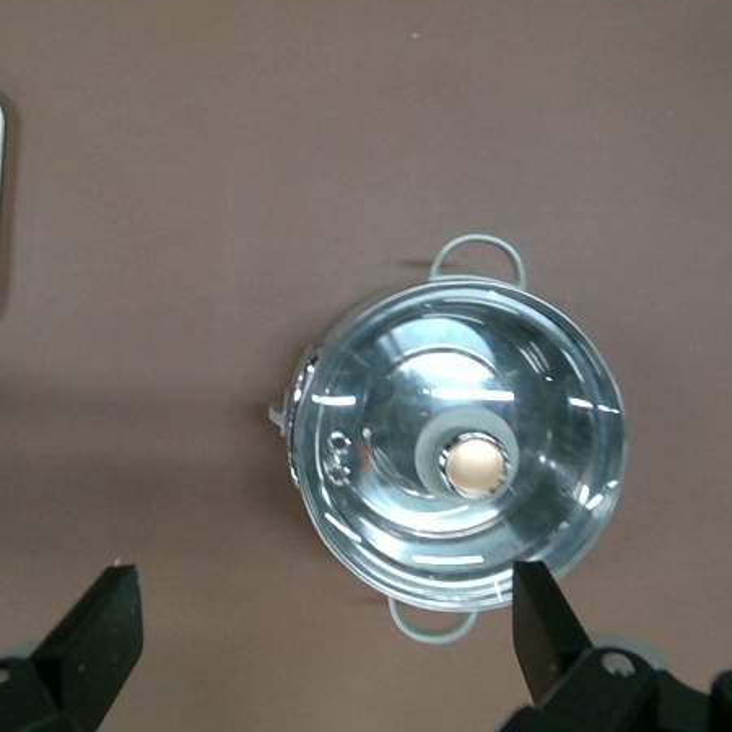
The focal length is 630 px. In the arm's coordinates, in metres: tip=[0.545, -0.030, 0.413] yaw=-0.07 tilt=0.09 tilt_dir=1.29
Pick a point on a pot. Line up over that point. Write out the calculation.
Pot: pixel (453, 418)
Spot straight below the gripper: (343, 405)
Error right in the image: about 0.076 m
Error up in the image: about 0.000 m
Image right, in the arm's axes = (cos(yaw), sin(yaw)) = (cos(-0.07), sin(-0.07)) = (0.998, -0.070)
Image up, in the arm's axes = (-sin(yaw), cos(yaw)) = (0.070, 0.998)
Move = error right * image right + error up * image up = 0.076 * (0.998, -0.070) + 0.000 * (0.070, 0.998) = (0.076, -0.005) m
New position = tip + move = (0.545, -0.030) + (0.076, -0.005) = (0.621, -0.035) m
Length of the move = sqrt(0.076^2 + (-0.005)^2) = 0.076 m
Lined up before the move (within 0.02 m)? 0.076 >= 0.02, so no
